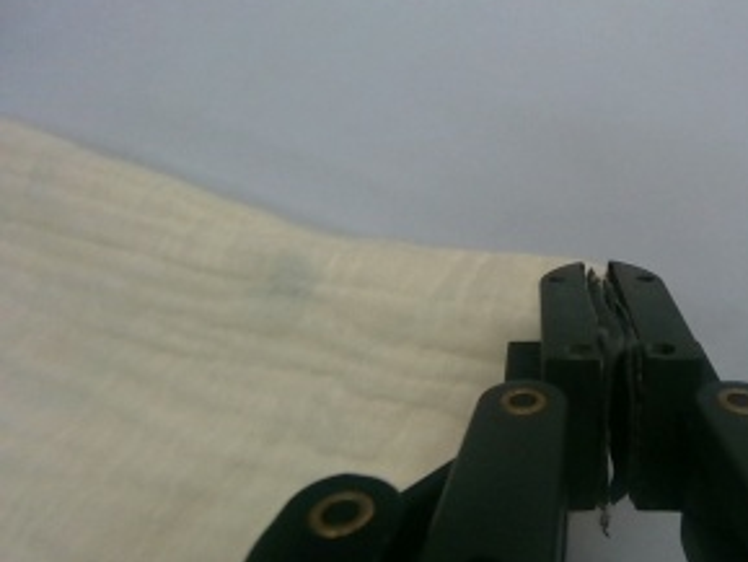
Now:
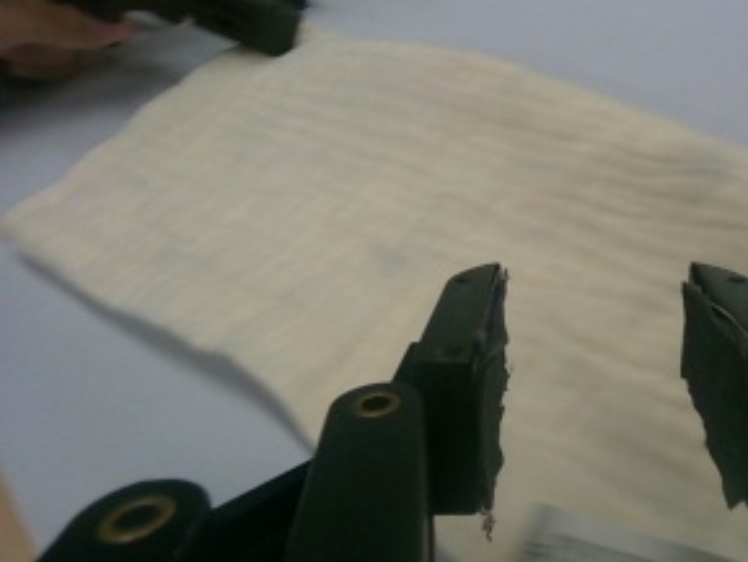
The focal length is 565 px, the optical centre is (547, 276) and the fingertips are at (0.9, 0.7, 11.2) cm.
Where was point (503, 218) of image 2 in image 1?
[19, 368]
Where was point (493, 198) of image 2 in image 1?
[10, 335]
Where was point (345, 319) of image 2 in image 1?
out of view
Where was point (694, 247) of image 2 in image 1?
[273, 395]
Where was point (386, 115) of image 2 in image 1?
out of view
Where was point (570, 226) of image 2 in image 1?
[113, 376]
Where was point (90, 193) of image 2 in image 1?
out of view
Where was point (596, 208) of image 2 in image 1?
[147, 348]
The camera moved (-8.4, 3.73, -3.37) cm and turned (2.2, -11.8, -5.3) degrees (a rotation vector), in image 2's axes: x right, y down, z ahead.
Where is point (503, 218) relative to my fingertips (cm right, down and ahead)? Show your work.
Same point in image 1: (19, 368)
Lens distortion: small
With the camera's turn undone = (19, 368) rotated by (-2.2, 11.8, 5.3) degrees = (196, 338)
Shift in x = 196 - 503 = -307 px
Pixels from centre = 196 - 547 = -351 px
Depth = (focal length * move right - pixels from centre * move ahead) / shift = (565 * (-8.4) - (-351) * (-3.37)) / (-307) = (-4746 - 1182.87) / (-307) = -5928.87 / (-307) = 19.3 cm
Right of the camera = (x - centre x) * depth / focal length = (503 - 547) * 19.3 / 565 = -1.5 cm
Down from the camera = (y - centre y) * depth / focal length = (218 - 276) * 19.3 / 565 = -2.0 cm
Offset = (right, down, depth) - fingertips = (-1.5, -2.0, 19.3) - (0.9, 0.7, 11.2) = (-2.4, -2.7, 8.1) cm
Would closing now pinch that exact spot? no
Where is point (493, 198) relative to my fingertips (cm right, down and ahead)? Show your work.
Same point in image 1: (10, 335)
Lens distortion: small
With the camera's turn undone = (10, 335) rotated by (-2.2, 11.8, 5.3) degrees = (193, 309)
Shift in x = 193 - 493 = -300 px
Pixels from centre = 193 - 547 = -354 px
Depth = (focal length * move right - pixels from centre * move ahead) / shift = (565 * (-8.4) - (-354) * (-3.37)) / (-300) = (-4746 - 1192.98) / (-300) = -5938.98 / (-300) = 19.8 cm
Right of the camera = (x - centre x) * depth / focal length = (493 - 547) * 19.8 / 565 = -1.9 cm
Down from the camera = (y - centre y) * depth / focal length = (198 - 276) * 19.8 / 565 = -2.7 cm
Offset = (right, down, depth) - fingertips = (-1.9, -2.7, 19.8) - (0.9, 0.7, 11.2) = (-2.8, -3.4, 8.6) cm
Would closing now pinch that exact spot? no
